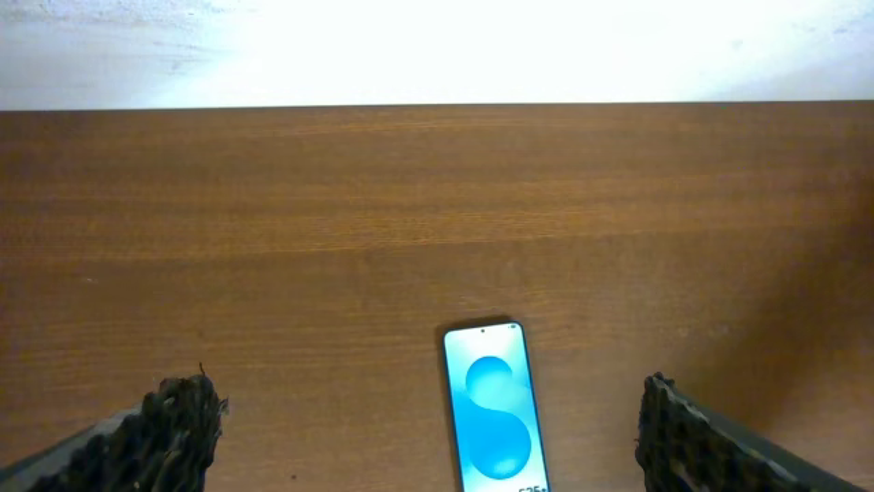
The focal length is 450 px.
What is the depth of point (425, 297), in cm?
41.6
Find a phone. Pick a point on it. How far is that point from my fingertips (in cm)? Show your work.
Where the fingertips would meet: at (433, 404), depth ≈ 9.5 cm
Phone: at (499, 444), depth ≈ 38.5 cm
Ahead = object depth - fingertip depth = 38.5 - 9.5 = 29.0 cm
Right of the fingertips ≈ 5.4 cm
Down from the fingertips ≈ 13.9 cm
Straight-line distance = sqrt(ahead^2 + right^2 + down^2) = sqrt(29.0^2 + 5.4^2 + 13.9^2) = 32.6 cm
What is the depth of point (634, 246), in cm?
45.3
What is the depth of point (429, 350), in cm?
40.5
